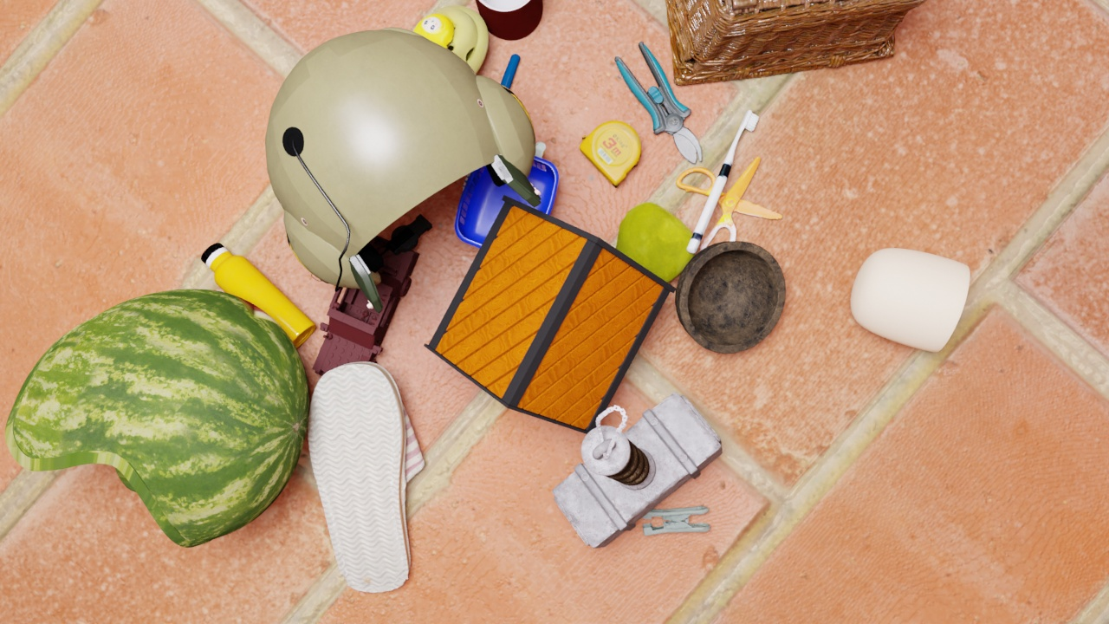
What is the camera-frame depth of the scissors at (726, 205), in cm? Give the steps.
Opposite edges: (679, 188), (760, 158)
Real span across the line of sight ~ 9.7 cm
Span in pixels = sqrt((760 - 679)**2 + (188 - 158)**2) = 86 px
Focal length ~ 800 px
Depth = focal length * real span / span in pixels = 800 * 9.7 / 86 = 90.2 cm
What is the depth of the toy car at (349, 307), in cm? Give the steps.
Opposite edges: (385, 249), (332, 368)
Real span across the line of sight ~ 14.4 cm
Span in pixels = sqrt((385 - 332)**2 + (368 - 249)**2) = 130 px
Depth = focal length * real span / span in pixels = 800 * 14.4 / 130 = 88.6 cm
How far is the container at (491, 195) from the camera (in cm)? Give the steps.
Opposite edges: (454, 223), (558, 173)
Real span across the line of sight ~ 12.8 cm
Span in pixels = sqrt((558 - 454)**2 + (223 - 173)**2) = 115 px
Depth = focal length * real span / span in pixels = 800 * 12.8 / 115 = 89.0 cm
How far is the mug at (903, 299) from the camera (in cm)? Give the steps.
Opposite edges: (854, 280), (962, 313)
Real span across the line of sight ~ 12.1 cm
Span in pixels = sqrt((962 - 854)**2 + (313 - 280)**2) = 113 px
Depth = focal length * real span / span in pixels = 800 * 12.1 / 113 = 85.7 cm
